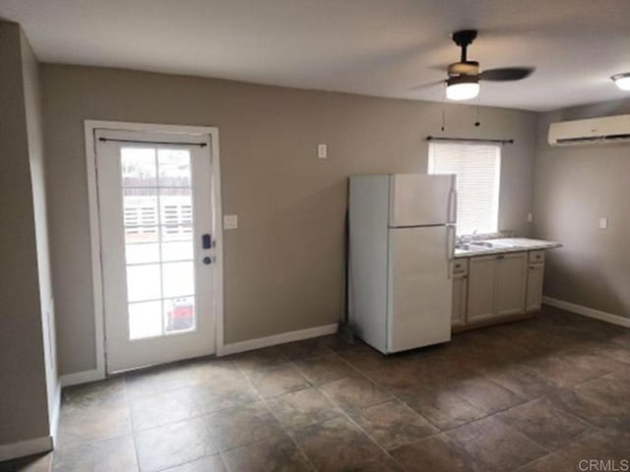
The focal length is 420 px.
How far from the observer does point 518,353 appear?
384 cm

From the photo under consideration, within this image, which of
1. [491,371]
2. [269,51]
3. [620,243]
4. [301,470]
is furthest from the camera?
[620,243]

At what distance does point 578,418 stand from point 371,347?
1.69 metres

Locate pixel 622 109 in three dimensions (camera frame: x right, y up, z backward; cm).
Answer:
(325, 134, -441)

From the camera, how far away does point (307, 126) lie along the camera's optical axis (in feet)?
13.0

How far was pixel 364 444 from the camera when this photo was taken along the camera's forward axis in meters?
2.50

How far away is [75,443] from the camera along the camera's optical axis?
2523mm

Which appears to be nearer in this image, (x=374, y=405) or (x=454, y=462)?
(x=454, y=462)

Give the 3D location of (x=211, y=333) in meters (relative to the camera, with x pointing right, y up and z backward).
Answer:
(-0.94, -0.88, -3.76)

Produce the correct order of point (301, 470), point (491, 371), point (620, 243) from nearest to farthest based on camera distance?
1. point (301, 470)
2. point (491, 371)
3. point (620, 243)

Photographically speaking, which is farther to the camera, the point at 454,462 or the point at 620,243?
the point at 620,243

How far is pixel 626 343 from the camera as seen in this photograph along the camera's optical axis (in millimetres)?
4066

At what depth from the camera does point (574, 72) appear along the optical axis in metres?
3.34

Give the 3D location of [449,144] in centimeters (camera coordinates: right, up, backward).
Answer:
(153, 105, -476)

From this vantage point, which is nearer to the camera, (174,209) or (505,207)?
(174,209)

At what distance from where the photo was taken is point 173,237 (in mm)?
3521

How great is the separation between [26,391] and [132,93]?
220 centimetres

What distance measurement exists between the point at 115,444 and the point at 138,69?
2.65 meters

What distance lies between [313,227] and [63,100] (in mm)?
2283

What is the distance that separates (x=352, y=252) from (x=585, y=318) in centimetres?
294

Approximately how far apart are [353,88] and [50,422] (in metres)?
3.45

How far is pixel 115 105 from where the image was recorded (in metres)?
3.21

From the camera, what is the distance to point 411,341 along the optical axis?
3.74m
